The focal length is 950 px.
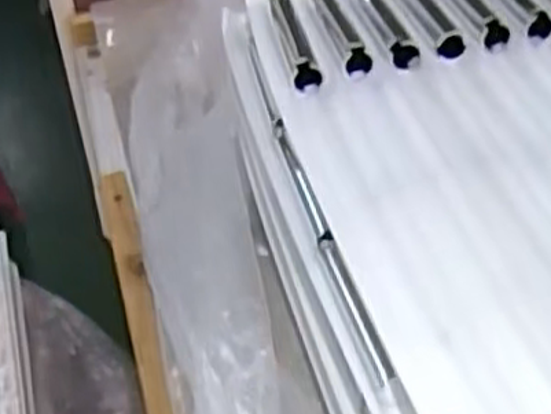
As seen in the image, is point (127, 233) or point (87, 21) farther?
point (87, 21)

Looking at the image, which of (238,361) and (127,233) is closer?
(238,361)

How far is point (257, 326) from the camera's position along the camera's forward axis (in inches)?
18.43

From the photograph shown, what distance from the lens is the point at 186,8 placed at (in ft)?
2.43

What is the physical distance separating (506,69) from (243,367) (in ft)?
0.82

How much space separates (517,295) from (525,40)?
8.28 inches

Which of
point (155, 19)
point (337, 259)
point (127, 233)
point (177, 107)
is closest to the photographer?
point (337, 259)

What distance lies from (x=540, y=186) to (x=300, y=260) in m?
0.13

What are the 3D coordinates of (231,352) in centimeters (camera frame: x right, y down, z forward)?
(-2.1, 7.0, 46.3)

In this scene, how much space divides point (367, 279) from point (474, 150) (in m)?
0.10

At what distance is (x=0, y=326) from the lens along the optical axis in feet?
2.43

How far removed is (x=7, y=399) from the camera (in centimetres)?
67.5

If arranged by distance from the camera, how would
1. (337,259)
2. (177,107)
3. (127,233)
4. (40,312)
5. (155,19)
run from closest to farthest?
1. (337,259)
2. (127,233)
3. (177,107)
4. (155,19)
5. (40,312)

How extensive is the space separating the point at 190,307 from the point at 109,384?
1.241 feet

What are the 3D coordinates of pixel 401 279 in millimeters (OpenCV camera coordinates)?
(61, 35, 457)

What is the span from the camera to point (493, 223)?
18.45 inches

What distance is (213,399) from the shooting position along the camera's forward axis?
1.481 ft

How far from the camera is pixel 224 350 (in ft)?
1.52

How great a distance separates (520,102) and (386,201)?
10.4 cm

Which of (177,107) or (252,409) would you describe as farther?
(177,107)

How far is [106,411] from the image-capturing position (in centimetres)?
82.4

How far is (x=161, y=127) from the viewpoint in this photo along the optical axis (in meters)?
0.69

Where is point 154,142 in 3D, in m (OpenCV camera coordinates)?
(-0.082, -0.044, 0.650)
